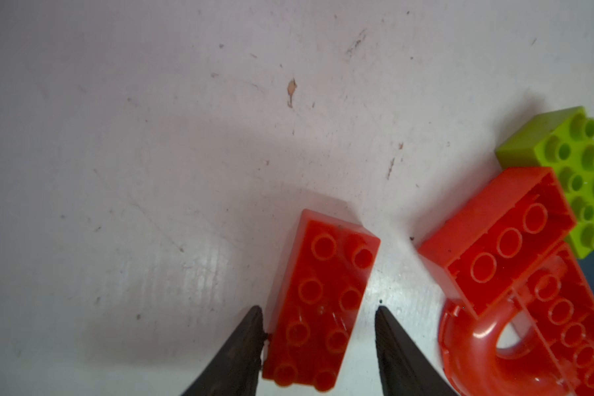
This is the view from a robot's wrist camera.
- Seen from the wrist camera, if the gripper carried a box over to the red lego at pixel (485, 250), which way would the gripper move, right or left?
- Right
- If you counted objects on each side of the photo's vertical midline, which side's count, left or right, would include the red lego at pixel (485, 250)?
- Right
